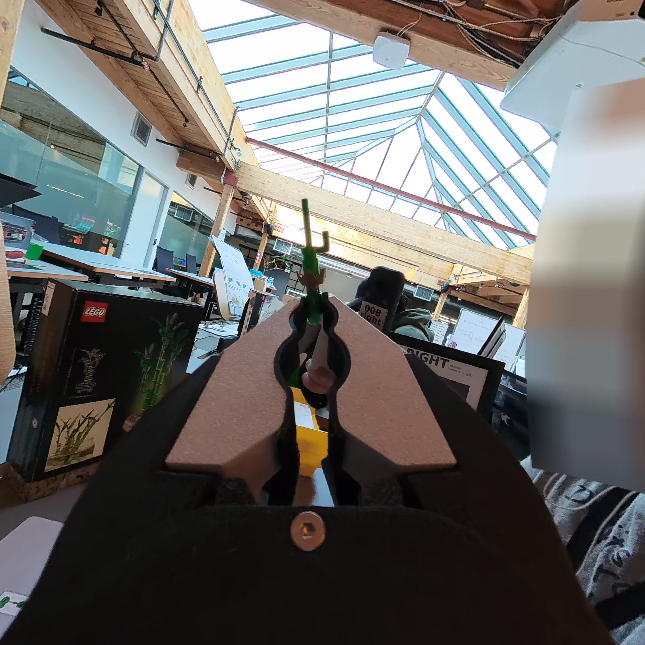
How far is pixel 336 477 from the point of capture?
466mm

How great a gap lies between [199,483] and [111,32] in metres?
5.936

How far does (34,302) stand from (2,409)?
2.095m

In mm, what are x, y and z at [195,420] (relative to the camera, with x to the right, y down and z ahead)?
(-32, 25, 73)

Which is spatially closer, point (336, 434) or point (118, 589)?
point (118, 589)

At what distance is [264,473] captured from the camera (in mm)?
71

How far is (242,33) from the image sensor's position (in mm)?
4323

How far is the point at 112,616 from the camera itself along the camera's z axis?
0.040 meters

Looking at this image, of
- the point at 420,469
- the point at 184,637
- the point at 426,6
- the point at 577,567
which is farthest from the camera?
the point at 426,6

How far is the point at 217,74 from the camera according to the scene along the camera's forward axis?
15.753 ft

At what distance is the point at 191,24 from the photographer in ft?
12.732

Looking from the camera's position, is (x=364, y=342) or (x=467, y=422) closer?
(x=467, y=422)

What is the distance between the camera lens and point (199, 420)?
7.3 cm

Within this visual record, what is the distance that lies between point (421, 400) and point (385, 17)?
2.792 metres

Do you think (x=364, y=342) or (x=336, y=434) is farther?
(x=364, y=342)

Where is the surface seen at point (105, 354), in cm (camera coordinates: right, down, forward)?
(-27.7, 4.3, 37.3)

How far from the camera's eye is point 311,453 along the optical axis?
1.843 ft

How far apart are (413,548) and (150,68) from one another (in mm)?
6151

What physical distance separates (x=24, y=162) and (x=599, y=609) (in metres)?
5.747

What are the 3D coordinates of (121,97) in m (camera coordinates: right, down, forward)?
(-3.201, -3.558, 4.710)

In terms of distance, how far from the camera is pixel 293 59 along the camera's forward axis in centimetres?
477.1

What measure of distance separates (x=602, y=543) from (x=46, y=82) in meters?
5.876

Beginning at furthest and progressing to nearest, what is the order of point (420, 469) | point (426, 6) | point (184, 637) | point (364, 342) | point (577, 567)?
point (426, 6), point (577, 567), point (364, 342), point (420, 469), point (184, 637)
